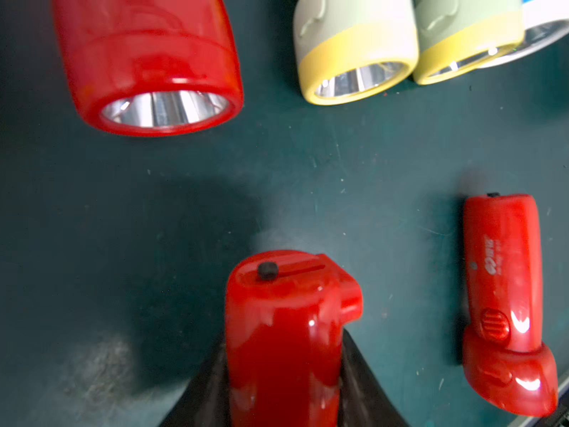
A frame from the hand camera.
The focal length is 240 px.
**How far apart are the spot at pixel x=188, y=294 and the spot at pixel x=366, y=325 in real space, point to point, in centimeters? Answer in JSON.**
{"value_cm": 9.9}

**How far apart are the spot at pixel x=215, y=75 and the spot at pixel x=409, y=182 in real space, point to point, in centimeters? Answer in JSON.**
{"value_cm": 12.6}

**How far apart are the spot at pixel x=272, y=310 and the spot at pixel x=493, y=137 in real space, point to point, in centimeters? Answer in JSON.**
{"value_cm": 20.3}

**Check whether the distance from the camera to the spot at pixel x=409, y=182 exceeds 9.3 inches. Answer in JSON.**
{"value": false}

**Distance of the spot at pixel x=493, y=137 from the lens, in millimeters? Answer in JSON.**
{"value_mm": 170}

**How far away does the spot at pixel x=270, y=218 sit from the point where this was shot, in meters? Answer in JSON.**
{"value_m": 0.111}

